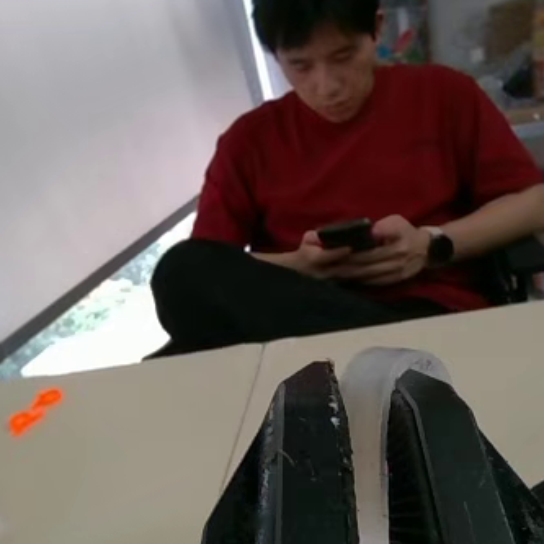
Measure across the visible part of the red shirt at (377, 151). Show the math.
True span ≈ 51.3 cm
Edge pixels: (207, 181), (509, 128)
Apparent span = sqrt((509 - 207)^2 + (181 - 128)^2) = 307 px
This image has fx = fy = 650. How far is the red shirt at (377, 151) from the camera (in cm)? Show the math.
Depth = focal length * true span / apparent span = 650 * 51.3 / 307 = 108.6 cm
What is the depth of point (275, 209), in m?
1.096
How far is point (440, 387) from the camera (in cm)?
8.8
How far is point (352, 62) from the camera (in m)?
0.977
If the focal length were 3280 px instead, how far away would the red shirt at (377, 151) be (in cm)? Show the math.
Depth = focal length * true span / apparent span = 3280 * 51.3 / 307 = 548.1 cm
